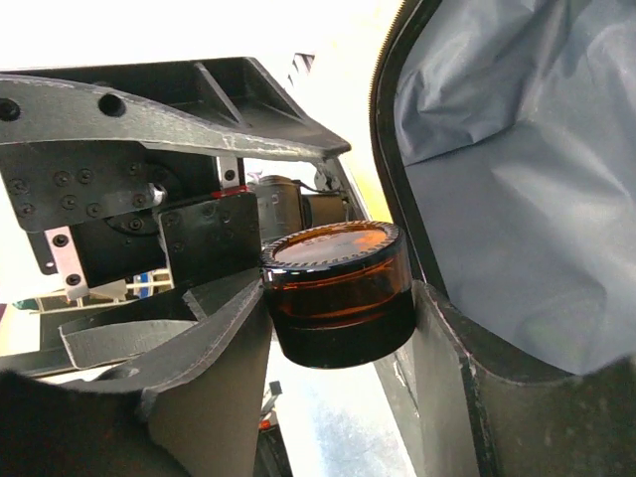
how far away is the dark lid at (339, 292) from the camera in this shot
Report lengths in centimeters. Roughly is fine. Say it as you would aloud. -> twelve centimetres
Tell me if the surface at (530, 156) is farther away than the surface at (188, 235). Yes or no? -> yes
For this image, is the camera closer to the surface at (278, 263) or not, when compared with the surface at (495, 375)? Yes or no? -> no
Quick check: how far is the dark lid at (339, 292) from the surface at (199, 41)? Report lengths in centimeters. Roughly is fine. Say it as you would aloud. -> sixty-six centimetres
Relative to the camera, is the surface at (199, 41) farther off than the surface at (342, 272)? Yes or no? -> yes
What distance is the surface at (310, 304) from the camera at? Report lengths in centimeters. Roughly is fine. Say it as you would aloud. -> twelve centimetres
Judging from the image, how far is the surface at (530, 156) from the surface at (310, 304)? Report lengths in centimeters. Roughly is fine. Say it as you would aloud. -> twenty-seven centimetres
